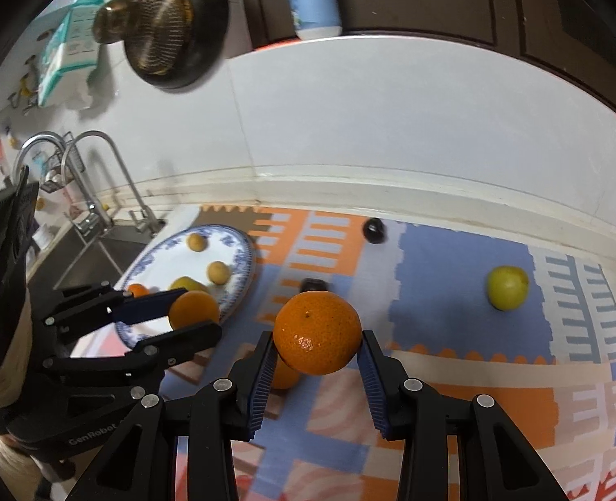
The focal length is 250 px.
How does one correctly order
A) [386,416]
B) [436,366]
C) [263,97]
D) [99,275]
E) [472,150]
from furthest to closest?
1. [99,275]
2. [263,97]
3. [472,150]
4. [436,366]
5. [386,416]

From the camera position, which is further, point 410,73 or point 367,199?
point 367,199

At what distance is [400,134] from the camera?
281 millimetres

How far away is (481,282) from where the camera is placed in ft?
0.76

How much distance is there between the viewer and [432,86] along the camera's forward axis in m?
0.22

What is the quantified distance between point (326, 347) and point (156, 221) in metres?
0.47

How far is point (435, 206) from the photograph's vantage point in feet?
1.03

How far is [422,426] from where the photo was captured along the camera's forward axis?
2.08 inches

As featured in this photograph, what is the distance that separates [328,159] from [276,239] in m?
0.13

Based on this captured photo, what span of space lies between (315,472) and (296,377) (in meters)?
0.08

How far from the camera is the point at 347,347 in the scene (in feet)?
0.32

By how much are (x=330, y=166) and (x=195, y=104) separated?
0.24m

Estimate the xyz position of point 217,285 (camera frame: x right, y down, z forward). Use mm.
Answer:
(-107, 40, 283)

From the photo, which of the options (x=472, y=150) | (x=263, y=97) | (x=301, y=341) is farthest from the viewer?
(x=263, y=97)

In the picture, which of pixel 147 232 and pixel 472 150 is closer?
pixel 472 150

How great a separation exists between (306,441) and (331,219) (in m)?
0.27

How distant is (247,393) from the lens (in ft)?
0.24

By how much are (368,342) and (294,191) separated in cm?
31.2

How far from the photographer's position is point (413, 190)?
31.2 cm

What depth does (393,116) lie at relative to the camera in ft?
0.88

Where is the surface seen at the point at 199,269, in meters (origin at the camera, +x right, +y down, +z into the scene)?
(-0.144, 0.023, 0.314)

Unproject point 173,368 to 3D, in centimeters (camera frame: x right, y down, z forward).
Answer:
(-14.1, 11.8, 21.3)

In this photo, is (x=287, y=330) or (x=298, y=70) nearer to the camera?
(x=287, y=330)
